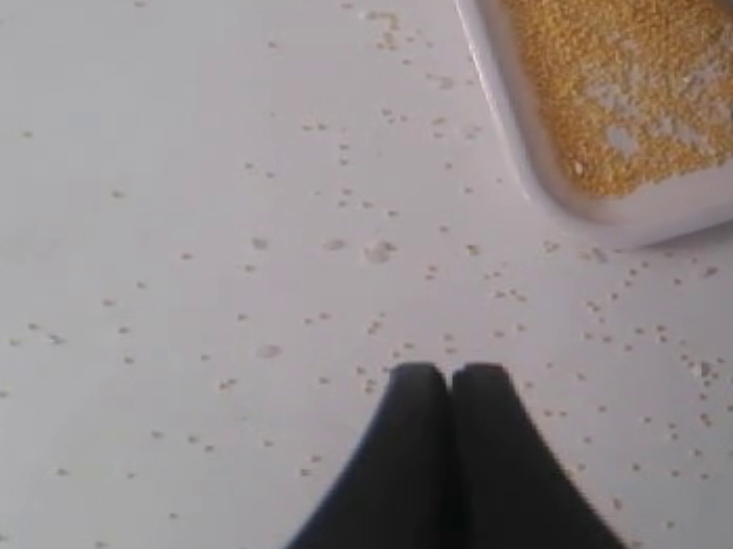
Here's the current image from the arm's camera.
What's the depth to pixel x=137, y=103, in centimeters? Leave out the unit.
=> 29.2
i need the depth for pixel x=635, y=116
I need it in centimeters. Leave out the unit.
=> 30.3
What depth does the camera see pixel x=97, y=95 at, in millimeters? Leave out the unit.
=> 291
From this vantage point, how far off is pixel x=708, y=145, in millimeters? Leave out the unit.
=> 305
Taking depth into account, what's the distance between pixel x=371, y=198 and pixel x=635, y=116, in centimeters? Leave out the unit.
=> 8.4
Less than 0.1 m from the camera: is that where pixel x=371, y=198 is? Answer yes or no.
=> No.
